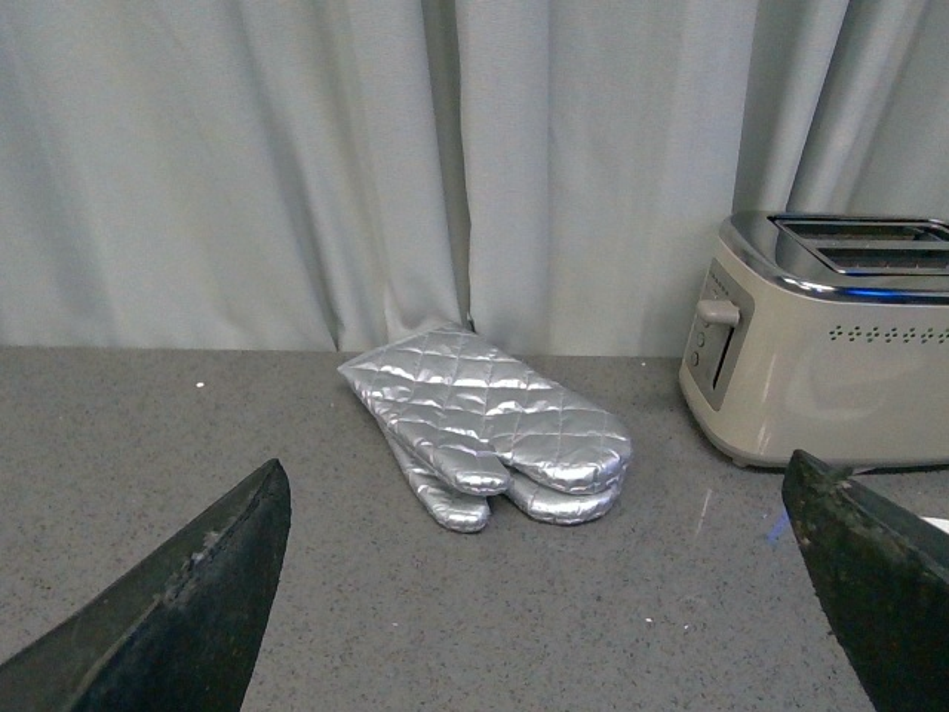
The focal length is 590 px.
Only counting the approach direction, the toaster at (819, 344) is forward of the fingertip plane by 312 mm.
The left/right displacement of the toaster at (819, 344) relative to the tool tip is 250 mm to the right.
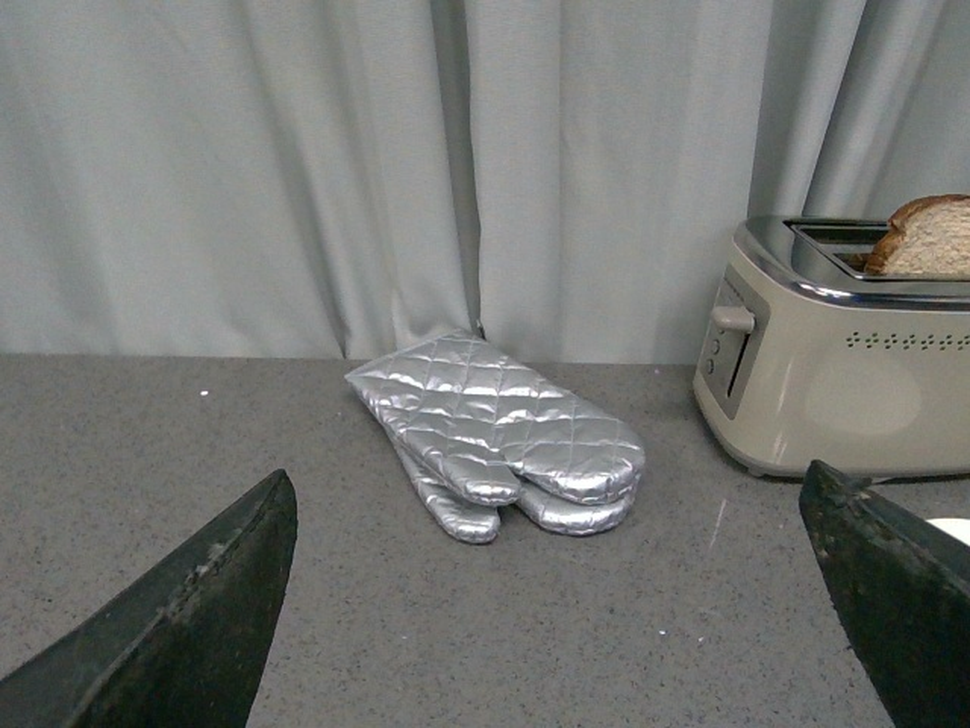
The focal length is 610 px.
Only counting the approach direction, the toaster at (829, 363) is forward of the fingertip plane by 314 mm.
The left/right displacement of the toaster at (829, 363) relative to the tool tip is 249 mm to the right.
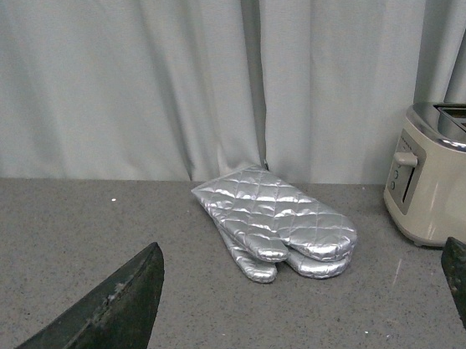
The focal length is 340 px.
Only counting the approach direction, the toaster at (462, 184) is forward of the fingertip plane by 313 mm.
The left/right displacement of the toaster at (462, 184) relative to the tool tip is 254 mm to the right.
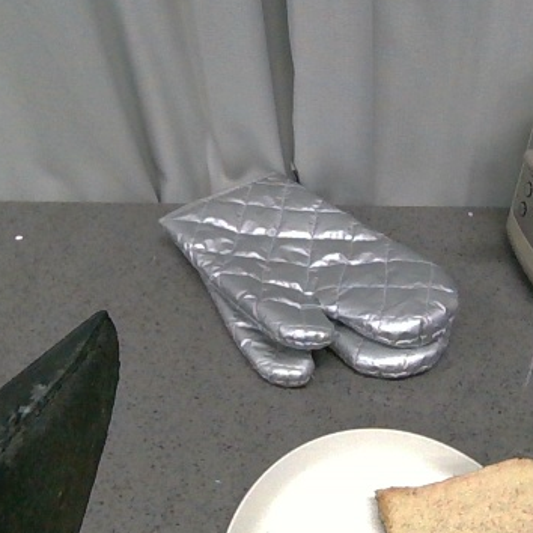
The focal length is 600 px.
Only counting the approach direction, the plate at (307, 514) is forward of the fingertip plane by 149 mm.
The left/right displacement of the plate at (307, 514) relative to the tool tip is 9 mm to the left.
